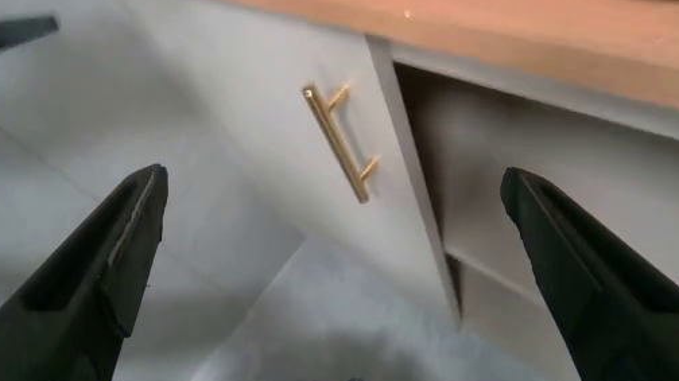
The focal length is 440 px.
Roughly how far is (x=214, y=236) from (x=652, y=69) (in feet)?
2.544

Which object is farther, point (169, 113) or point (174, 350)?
point (174, 350)

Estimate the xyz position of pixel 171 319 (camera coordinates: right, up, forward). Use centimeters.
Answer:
(-33.8, -26.0, 86.0)

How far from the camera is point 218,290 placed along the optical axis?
92.2 centimetres

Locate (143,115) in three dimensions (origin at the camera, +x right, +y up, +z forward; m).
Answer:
(-0.286, 0.110, 0.621)

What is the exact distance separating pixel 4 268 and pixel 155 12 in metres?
0.419

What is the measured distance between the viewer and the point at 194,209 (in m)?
0.767

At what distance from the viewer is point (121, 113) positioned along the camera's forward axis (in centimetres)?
59.7

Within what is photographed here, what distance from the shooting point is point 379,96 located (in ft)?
1.065

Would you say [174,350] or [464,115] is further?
[174,350]

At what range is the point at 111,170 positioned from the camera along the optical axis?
62.4 cm

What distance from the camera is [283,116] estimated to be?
48.0cm

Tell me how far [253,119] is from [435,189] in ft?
0.826

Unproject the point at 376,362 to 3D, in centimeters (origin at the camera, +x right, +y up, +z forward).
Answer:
(7.1, -33.9, 87.4)

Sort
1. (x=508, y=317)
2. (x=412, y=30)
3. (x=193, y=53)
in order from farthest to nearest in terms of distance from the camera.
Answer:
1. (x=508, y=317)
2. (x=193, y=53)
3. (x=412, y=30)

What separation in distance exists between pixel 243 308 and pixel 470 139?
0.664m

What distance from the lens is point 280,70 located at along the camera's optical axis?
396 mm

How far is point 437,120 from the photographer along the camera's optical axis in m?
0.633

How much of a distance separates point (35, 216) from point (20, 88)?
181 mm

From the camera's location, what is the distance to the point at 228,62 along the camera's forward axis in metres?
0.457

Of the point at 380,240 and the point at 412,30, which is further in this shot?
the point at 380,240

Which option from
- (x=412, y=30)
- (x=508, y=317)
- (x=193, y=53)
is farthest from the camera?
(x=508, y=317)

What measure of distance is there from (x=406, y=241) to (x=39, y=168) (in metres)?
0.489
